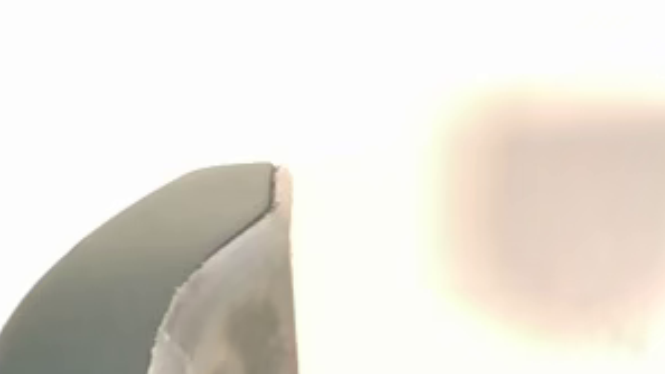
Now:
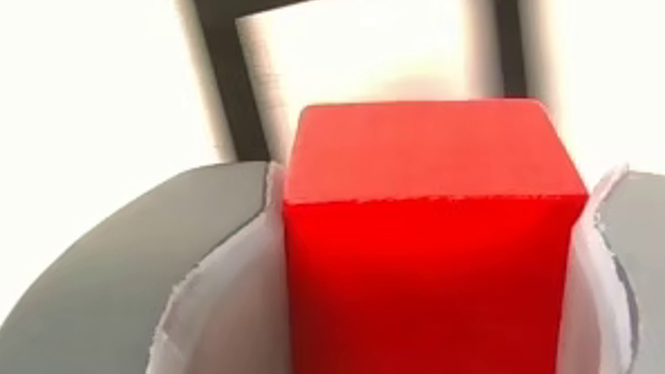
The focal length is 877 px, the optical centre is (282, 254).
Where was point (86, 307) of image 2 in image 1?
on the gripper
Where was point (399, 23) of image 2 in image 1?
out of view
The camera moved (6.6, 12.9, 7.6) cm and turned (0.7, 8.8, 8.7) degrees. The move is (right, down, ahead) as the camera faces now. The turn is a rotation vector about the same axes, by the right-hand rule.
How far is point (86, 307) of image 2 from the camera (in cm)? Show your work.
Same point in image 1: it moves with the camera, so can't triangulate
Estimated depth: about 9.2 cm
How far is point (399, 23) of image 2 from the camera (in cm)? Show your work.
Same point in image 1: out of view, so can't triangulate
Estimated depth: about 24.7 cm
